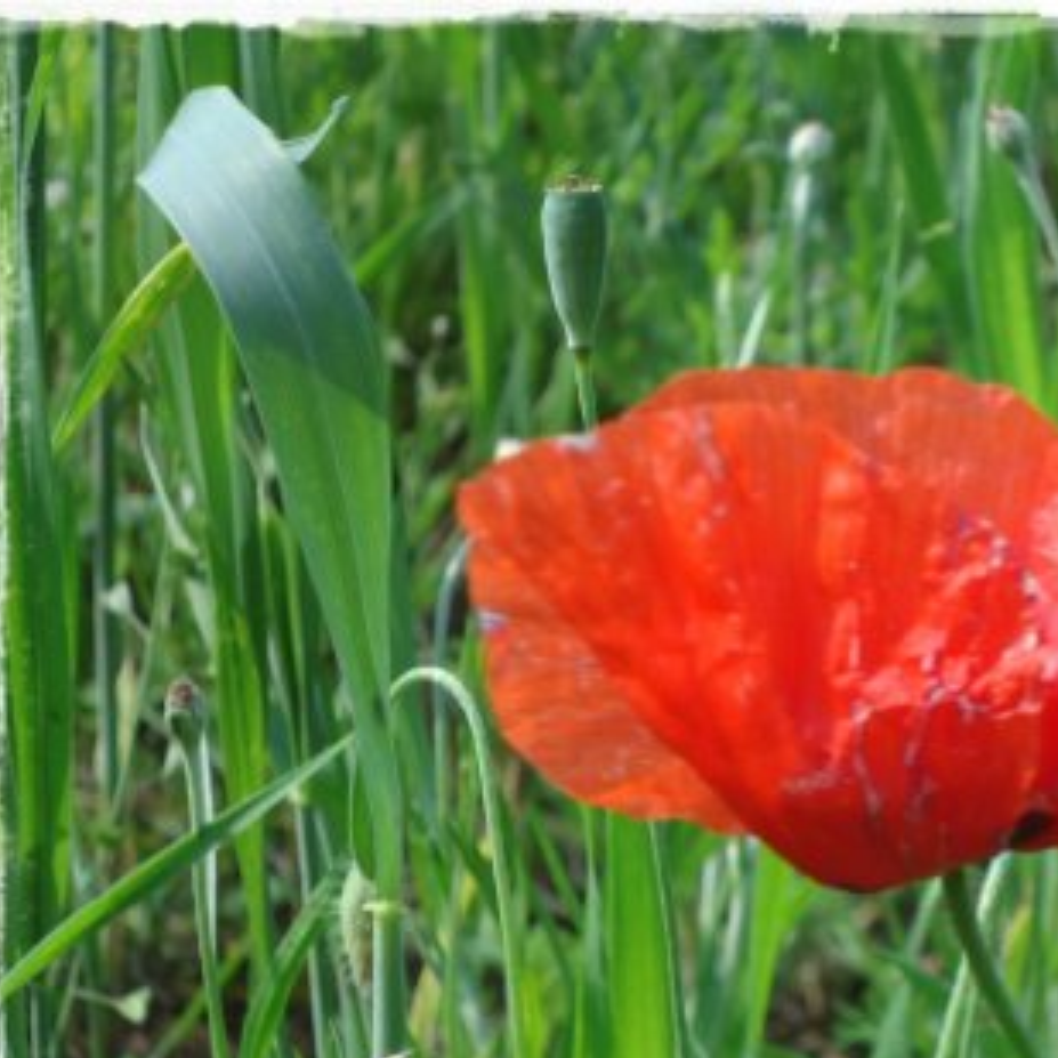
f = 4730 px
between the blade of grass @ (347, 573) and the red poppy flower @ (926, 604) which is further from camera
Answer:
the blade of grass
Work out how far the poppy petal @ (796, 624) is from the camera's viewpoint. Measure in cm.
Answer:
42 centimeters
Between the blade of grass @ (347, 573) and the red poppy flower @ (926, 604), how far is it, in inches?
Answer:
5 inches
